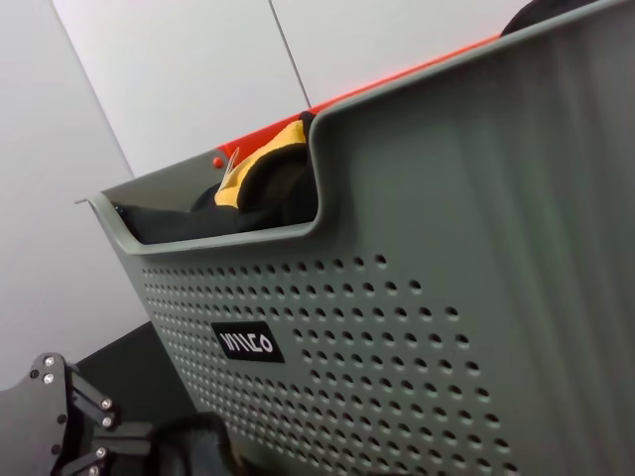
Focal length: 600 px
the box at (446, 298) observed depth - 20 centimeters.
further back: the surface at (416, 416) or the surface at (180, 31) - The surface at (180, 31).
shallower of the surface at (493, 410) and the surface at (220, 372) - The surface at (493, 410).
